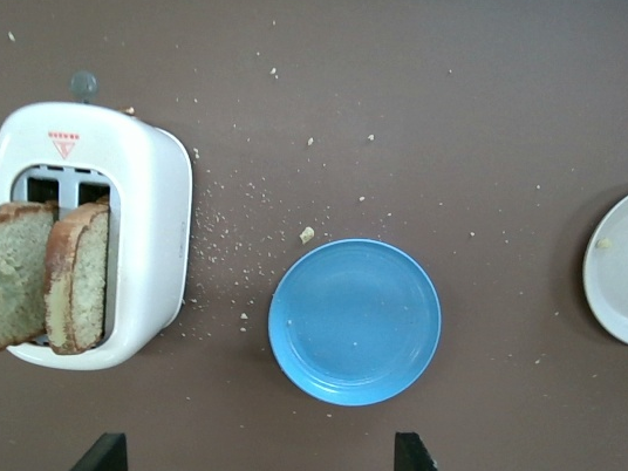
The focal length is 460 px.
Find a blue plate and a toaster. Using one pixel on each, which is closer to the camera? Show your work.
Blue plate: at (356, 322), depth ≈ 53.7 cm
Toaster: at (152, 218), depth ≈ 37.7 cm
Depths: 37.7 < 53.7
Answer: toaster
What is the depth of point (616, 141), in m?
0.510
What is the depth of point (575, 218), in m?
0.524
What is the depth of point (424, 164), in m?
0.514
